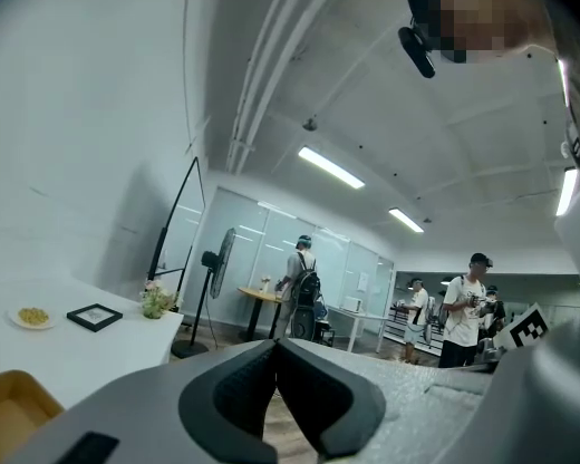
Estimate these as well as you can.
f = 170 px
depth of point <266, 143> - 10.7 feet
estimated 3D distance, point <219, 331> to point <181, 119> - 8.8 feet
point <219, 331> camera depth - 7.0 feet
